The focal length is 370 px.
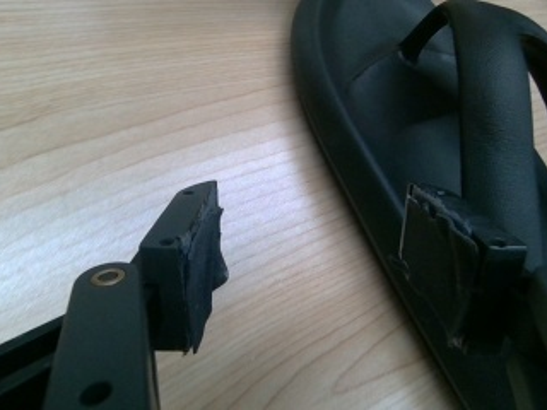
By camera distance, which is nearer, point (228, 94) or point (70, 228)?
point (70, 228)

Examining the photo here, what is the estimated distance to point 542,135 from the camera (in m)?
0.236

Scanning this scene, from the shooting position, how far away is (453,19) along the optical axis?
156 millimetres

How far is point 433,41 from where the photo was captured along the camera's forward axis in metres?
0.197

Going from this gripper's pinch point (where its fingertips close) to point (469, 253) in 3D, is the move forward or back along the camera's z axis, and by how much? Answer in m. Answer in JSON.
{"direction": "back", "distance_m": 0.037}

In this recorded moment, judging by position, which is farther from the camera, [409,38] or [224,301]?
[409,38]

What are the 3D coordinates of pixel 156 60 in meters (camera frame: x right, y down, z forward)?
(-0.050, -0.062, 0.158)

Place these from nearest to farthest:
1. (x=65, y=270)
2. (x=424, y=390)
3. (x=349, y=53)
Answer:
1. (x=65, y=270)
2. (x=424, y=390)
3. (x=349, y=53)

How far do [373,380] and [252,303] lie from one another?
0.181ft

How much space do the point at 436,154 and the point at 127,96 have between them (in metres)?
0.139

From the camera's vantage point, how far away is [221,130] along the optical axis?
15.7 cm

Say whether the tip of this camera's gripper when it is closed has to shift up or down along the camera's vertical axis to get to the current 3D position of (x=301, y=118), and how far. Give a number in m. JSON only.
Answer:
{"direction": "up", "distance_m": 0.042}

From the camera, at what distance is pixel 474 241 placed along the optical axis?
0.244ft

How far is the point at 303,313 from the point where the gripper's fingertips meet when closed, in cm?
4.8

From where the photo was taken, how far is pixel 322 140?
16.0 centimetres

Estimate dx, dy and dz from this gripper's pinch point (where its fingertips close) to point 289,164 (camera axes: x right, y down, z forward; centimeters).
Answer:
(-0.3, -2.0, 5.1)

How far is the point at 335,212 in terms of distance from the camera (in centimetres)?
16.1

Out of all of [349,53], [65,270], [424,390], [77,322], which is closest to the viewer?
[77,322]

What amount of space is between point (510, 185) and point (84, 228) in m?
0.147

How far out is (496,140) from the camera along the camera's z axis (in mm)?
132

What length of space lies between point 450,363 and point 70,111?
17.1cm

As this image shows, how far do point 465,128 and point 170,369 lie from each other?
13.4 centimetres

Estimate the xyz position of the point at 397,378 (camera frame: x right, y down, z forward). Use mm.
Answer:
(48, 67, 143)

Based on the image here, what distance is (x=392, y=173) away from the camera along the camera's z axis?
14.8 centimetres

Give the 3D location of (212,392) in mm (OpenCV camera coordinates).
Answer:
(-20, 61, 120)

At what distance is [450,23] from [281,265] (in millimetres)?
125

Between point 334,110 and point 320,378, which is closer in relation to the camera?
point 320,378
